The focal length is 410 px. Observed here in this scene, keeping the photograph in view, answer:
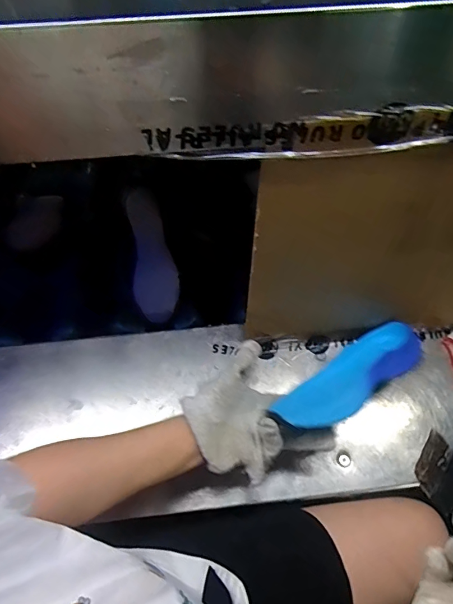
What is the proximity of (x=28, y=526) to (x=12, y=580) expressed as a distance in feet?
0.096

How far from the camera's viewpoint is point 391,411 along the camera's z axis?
53.6cm

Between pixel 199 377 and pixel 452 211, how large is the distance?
1.162ft

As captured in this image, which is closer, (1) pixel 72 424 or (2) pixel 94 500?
(2) pixel 94 500

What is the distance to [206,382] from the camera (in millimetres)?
552

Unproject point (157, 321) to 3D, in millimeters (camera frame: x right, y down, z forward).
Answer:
(-108, 31, 646)

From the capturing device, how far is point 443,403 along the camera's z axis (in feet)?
1.771

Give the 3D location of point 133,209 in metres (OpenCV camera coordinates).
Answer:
(-0.147, -0.145, 0.647)

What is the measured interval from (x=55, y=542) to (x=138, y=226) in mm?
474

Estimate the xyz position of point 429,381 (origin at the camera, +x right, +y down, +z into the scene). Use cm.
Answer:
(27.2, 10.7, 55.2)

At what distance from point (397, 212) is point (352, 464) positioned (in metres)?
0.309

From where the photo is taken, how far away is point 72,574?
0.237 meters

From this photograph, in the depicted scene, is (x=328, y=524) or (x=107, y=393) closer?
(x=328, y=524)

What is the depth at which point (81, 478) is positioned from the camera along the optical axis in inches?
14.72

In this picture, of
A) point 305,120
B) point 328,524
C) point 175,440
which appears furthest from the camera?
point 328,524

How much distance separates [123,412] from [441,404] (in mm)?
416

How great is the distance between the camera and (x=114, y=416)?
0.536 metres

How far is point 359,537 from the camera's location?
1.592 feet

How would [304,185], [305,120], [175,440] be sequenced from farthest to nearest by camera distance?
[175,440], [304,185], [305,120]

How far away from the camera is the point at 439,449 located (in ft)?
0.963

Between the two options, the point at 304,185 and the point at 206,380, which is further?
the point at 206,380

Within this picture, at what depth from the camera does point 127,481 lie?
0.392m

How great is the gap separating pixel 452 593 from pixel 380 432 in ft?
0.756
